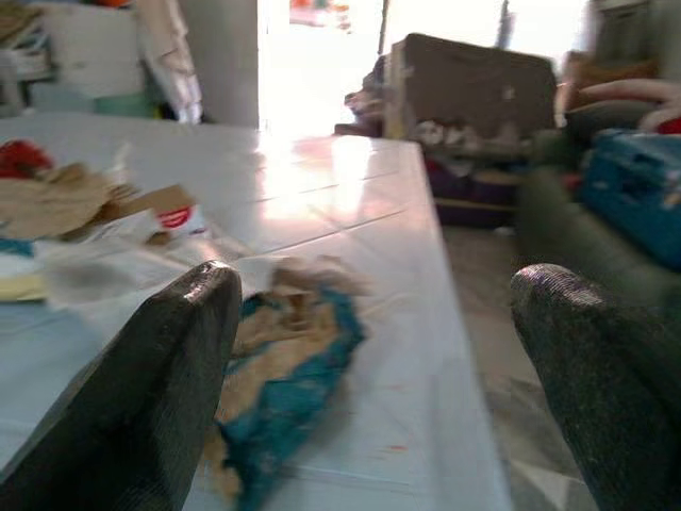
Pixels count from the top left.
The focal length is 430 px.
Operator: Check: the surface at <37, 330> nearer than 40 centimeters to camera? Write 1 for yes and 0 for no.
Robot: 1
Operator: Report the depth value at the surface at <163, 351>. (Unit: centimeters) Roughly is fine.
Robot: That's 6 centimeters.
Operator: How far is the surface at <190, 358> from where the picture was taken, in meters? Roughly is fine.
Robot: 0.07 meters from the camera.
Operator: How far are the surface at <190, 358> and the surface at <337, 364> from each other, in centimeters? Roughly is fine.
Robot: Approximately 14 centimeters.
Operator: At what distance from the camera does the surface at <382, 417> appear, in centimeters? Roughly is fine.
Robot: I'd say 22 centimeters.
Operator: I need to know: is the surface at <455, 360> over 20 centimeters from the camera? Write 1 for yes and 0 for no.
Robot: 1
